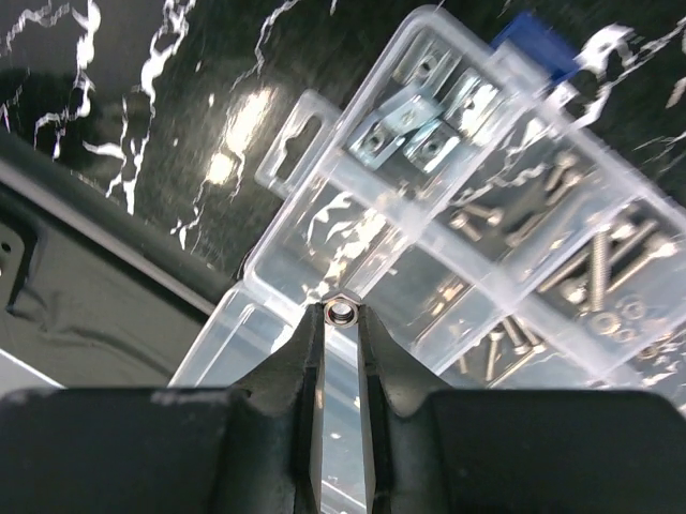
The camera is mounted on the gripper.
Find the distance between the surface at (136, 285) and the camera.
253 millimeters

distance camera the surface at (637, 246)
184 millimeters

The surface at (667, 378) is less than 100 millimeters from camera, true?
No

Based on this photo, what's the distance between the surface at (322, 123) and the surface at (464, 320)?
114 millimeters

